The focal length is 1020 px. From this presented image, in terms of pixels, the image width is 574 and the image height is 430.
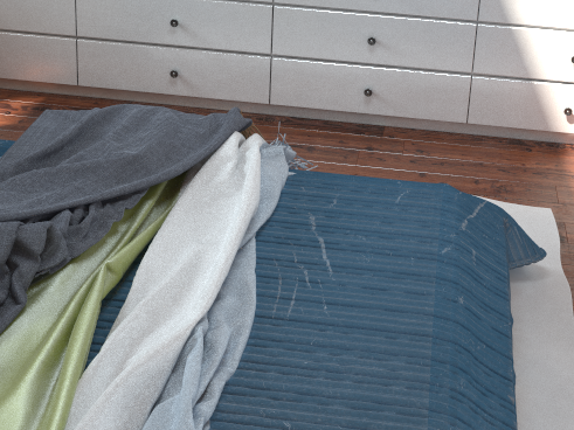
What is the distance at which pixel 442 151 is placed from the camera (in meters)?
3.84

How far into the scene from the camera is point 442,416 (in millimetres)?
2077

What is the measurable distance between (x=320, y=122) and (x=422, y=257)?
60.7 inches

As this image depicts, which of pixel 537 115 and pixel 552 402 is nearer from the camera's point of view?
pixel 552 402

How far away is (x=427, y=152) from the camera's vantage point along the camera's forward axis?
12.5 ft

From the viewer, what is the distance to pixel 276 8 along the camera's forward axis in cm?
383

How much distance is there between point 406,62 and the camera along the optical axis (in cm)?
385

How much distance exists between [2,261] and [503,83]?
87.2 inches

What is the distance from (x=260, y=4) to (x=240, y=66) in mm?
267

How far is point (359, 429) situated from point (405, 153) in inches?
74.8

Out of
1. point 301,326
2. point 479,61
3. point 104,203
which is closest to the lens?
point 301,326

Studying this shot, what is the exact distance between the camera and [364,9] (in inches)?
149

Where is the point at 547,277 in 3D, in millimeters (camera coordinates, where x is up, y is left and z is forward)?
(-184, -776, 3068)

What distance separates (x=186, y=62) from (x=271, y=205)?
4.68ft

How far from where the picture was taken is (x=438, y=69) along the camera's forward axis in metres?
3.84

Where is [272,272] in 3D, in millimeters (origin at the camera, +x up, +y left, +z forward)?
(-133, 31, 2504)

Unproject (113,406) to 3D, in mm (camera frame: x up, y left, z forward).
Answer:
(-337, 310, 1965)

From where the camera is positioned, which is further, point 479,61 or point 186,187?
point 479,61

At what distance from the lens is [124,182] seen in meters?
2.63

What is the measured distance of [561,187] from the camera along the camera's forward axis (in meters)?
3.61

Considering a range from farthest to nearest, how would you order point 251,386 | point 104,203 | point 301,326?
1. point 104,203
2. point 301,326
3. point 251,386

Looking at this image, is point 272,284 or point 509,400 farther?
point 272,284

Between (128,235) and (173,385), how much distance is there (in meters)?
0.54
